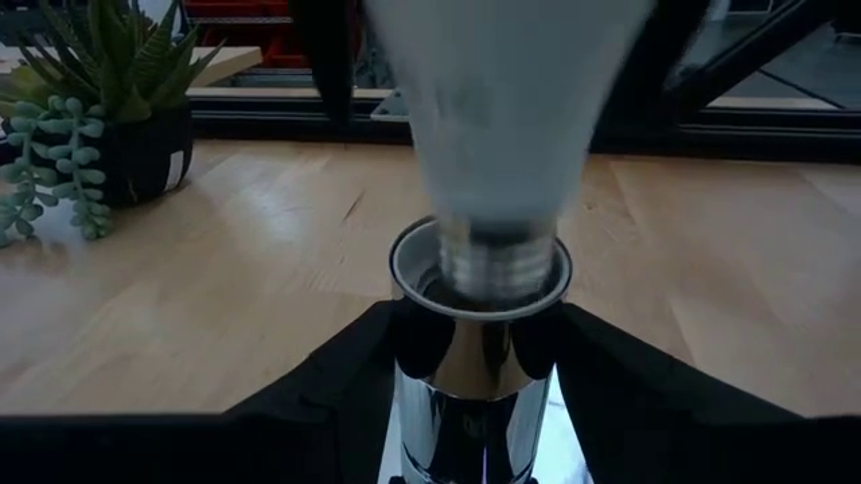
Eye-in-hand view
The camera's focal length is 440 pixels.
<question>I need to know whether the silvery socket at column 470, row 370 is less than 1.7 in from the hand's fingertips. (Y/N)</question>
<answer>Y.</answer>
